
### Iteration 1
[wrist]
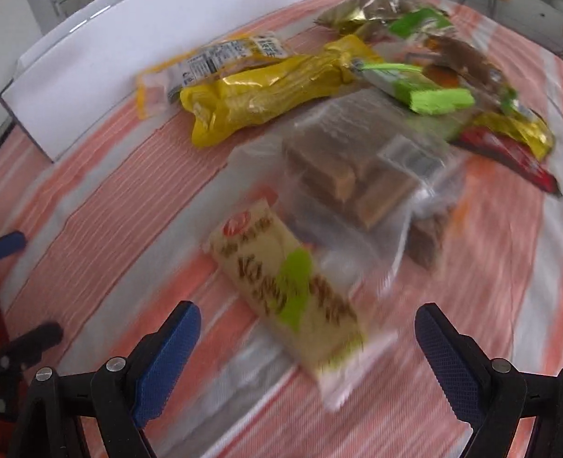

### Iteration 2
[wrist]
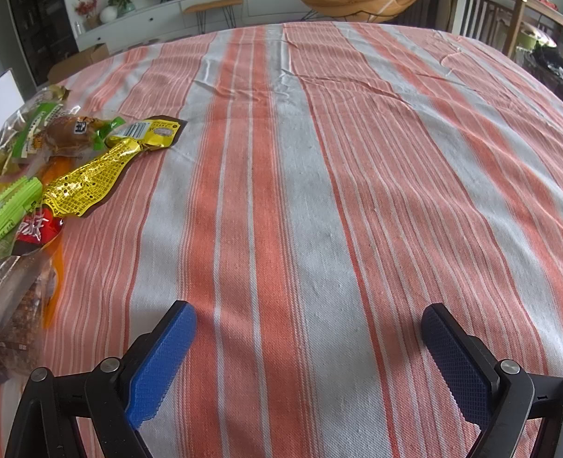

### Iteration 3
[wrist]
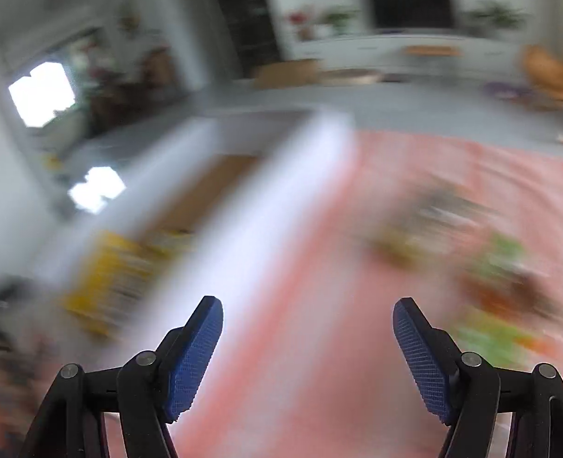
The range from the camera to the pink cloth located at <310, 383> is 0.232 metres.
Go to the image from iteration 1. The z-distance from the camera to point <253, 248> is 0.125 metres.
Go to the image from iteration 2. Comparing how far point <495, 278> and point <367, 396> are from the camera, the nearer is point <367, 396>.
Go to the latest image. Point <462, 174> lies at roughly 0.368 metres from the camera.
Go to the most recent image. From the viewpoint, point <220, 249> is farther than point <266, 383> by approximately 0.050 metres.
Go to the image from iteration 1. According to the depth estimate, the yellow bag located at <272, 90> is 0.177 metres from the camera.
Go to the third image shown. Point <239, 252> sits 0.317 metres from the camera.
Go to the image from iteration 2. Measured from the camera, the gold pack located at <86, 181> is 0.138 metres away.
